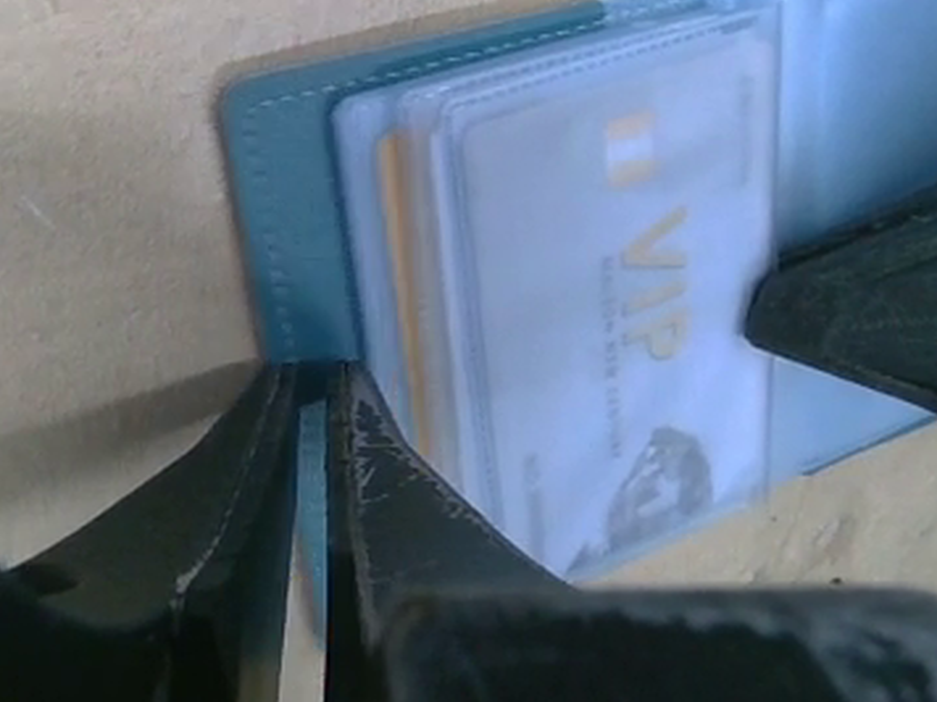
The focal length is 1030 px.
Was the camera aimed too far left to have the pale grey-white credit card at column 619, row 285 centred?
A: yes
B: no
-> A
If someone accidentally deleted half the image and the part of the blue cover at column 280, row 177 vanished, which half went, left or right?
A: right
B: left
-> B
